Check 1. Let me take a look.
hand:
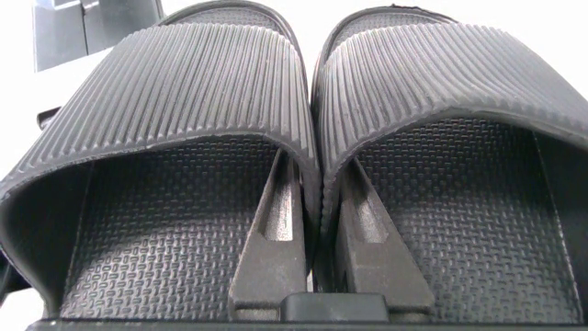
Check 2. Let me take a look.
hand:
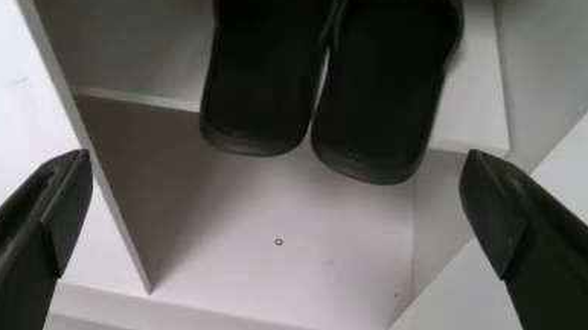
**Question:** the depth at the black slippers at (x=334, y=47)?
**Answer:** 347 mm

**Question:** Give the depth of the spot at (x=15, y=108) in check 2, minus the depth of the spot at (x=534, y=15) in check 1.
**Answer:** -59 mm

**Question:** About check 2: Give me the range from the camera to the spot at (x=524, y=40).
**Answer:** 348 mm

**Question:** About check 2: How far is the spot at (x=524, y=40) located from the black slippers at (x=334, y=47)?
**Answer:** 124 mm

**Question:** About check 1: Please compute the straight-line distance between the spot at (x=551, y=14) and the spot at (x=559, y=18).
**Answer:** 10 mm

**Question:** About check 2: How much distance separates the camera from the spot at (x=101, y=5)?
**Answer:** 385 mm

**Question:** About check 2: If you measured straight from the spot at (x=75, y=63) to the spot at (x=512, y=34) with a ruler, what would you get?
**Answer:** 311 mm

